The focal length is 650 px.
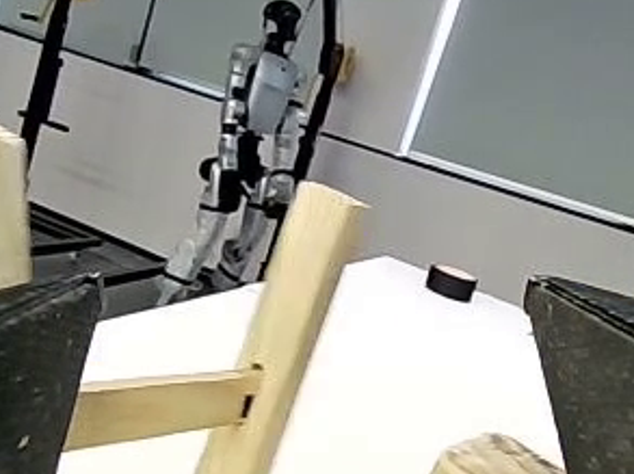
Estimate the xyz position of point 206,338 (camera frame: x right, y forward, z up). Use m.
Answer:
(-0.114, 0.678, -0.105)

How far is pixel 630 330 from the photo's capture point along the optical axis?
73 millimetres

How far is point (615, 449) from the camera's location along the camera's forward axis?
0.231 feet

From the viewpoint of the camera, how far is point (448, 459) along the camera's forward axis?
162 millimetres

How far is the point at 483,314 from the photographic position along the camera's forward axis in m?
1.122

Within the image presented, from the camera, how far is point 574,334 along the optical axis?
0.273 feet

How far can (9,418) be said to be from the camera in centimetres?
7.3

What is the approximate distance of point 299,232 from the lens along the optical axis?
0.288 m

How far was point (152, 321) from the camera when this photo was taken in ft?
2.208

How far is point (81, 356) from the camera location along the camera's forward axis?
95 mm
